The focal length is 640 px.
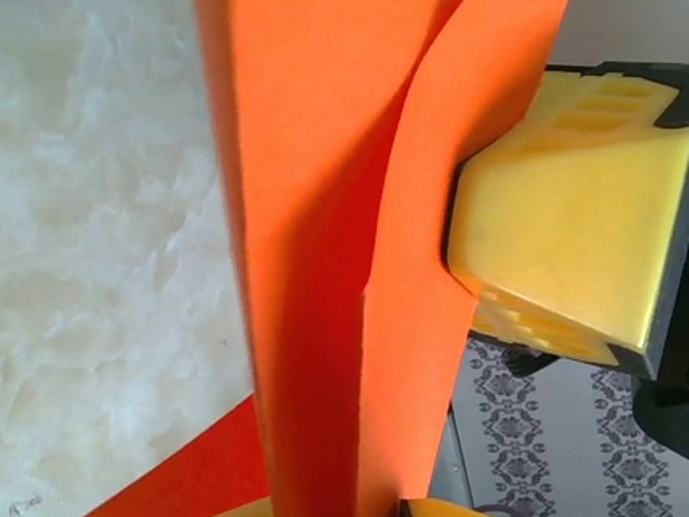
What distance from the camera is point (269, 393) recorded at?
0.06 m

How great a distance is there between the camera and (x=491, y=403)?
2.442 ft

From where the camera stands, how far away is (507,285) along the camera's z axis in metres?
0.09

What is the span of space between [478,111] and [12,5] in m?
0.26

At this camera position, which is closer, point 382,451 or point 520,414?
point 382,451

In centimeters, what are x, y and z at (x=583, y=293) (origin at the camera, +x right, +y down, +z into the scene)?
(3.5, 0.5, 9.1)

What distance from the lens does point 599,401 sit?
0.69 meters

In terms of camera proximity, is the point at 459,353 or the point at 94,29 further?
the point at 94,29

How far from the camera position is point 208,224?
37.5 centimetres

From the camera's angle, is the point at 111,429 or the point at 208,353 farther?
the point at 208,353

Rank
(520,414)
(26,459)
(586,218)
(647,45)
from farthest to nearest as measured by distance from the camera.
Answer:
1. (520,414)
2. (26,459)
3. (647,45)
4. (586,218)

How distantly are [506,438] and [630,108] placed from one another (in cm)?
70.8

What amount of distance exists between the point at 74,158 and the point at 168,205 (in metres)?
0.06

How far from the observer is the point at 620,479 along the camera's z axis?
710 mm

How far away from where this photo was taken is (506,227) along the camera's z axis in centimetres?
8.7

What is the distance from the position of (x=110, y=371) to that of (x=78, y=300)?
0.120ft

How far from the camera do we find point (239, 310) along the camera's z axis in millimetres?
391

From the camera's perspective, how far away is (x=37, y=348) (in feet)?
0.85

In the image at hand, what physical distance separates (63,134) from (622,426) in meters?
0.63

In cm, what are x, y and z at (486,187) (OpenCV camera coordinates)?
(1.9, -0.9, 8.6)

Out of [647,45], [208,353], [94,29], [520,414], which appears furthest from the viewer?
[520,414]

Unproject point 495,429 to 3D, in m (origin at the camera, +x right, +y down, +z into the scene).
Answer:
(0.182, 0.207, 0.754)

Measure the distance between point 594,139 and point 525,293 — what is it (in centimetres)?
2.4
